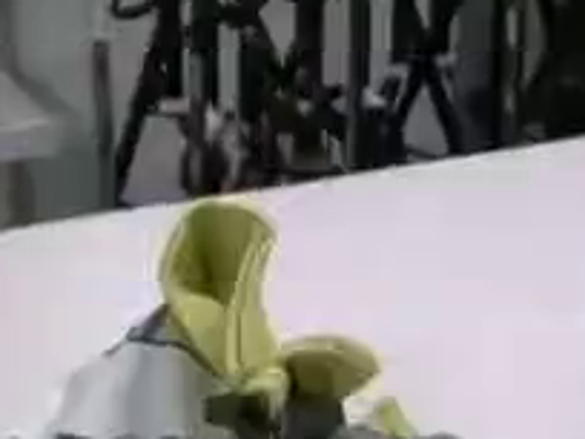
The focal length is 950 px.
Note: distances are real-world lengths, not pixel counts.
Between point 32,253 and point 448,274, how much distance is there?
24.3cm

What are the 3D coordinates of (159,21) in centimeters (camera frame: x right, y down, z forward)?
(-19.2, -28.1, 132.3)

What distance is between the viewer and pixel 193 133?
1244 mm

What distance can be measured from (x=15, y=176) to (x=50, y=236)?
2.793 ft

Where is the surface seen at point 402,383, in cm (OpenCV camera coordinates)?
(4.7, 7.2, 42.8)

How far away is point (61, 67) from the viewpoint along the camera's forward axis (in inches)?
41.62

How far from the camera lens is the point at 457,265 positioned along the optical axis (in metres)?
0.55

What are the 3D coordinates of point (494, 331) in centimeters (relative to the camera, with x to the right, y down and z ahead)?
(9.7, 5.4, 47.5)

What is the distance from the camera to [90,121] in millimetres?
986

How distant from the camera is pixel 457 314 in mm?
491

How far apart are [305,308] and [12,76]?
87.4cm

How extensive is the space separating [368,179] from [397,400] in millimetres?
295

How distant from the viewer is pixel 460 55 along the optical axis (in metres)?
1.66

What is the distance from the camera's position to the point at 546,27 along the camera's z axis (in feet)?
5.13

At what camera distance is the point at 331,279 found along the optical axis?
530 mm

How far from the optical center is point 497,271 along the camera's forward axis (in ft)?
1.77

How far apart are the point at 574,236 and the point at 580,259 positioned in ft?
0.12
